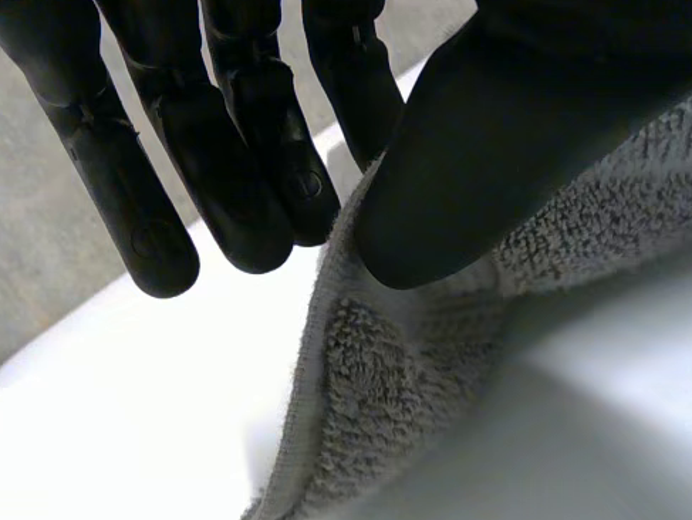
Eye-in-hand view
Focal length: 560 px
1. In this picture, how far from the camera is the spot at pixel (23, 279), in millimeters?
582
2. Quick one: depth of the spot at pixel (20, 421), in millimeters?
391
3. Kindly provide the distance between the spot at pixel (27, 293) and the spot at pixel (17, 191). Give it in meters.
0.110
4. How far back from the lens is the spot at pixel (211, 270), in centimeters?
43.1
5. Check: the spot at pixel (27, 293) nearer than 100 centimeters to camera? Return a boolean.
true
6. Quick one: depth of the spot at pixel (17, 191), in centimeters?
56.2
